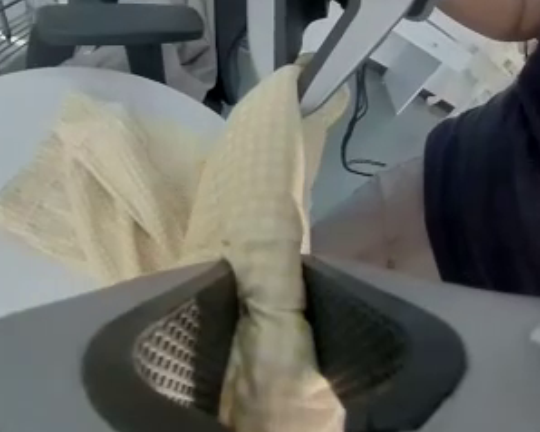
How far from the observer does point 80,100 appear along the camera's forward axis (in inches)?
10.10

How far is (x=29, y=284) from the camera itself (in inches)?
7.29

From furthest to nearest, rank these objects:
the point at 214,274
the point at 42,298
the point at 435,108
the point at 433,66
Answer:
the point at 435,108 > the point at 433,66 > the point at 42,298 > the point at 214,274

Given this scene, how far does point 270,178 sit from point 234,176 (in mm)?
18

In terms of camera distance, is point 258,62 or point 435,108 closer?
point 258,62

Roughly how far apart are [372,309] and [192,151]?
263mm

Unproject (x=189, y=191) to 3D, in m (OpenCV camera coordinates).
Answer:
(-0.082, -0.023, 0.274)

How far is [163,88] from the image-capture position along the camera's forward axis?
1.073 ft

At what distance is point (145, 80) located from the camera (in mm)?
323

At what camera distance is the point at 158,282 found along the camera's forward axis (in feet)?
0.302

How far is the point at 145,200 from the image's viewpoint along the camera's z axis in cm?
23.9

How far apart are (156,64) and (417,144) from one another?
2033 millimetres

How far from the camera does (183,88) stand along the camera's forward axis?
535mm

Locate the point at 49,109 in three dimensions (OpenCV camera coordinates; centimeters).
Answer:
(-24.9, -10.1, 23.8)

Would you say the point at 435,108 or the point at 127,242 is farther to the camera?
the point at 435,108

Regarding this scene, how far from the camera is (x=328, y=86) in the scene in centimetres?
13.4

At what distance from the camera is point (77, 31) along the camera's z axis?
23.1 centimetres

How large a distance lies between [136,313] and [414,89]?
2296 mm

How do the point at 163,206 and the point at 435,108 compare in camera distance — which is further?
the point at 435,108

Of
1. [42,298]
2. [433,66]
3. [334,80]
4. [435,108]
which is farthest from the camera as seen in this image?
[435,108]

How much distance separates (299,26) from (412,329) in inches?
6.98

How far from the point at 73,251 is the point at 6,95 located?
8.24 inches

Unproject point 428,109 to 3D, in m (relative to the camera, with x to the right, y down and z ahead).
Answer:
(1.515, -0.906, 2.242)
